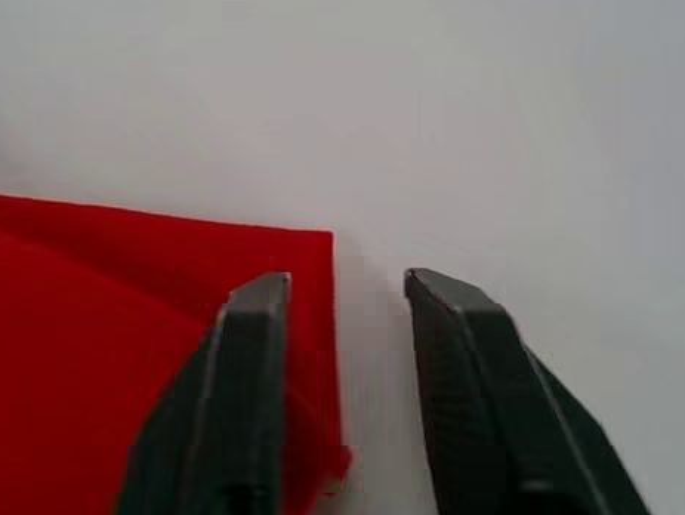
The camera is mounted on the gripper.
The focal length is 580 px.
Prompt: More than 20 centimetres between the camera and the surface at (329, 278)?
Response: nope

Prompt: Quick one: depth of the surface at (139, 262)? No need to be exact.
Response: about 11 centimetres

Prompt: How far away does the surface at (583, 410) sit from the point where this was shot? No need to be exact.
Response: about 7 centimetres

Prompt: Could you tell me how far apart the surface at (139, 262) and the surface at (583, 410) really are? No need to be exact.
Response: about 8 centimetres

Prompt: Estimate the real-world distance between the surface at (270, 381) and the surface at (332, 329). No need to be exact.
Response: about 4 centimetres

Prompt: Is the surface at (270, 381) nearer to the camera than the surface at (332, 329), or the other way round?
Response: the surface at (270, 381)

Prompt: is the surface at (330, 438) closer than 17 centimetres to the camera
Response: yep

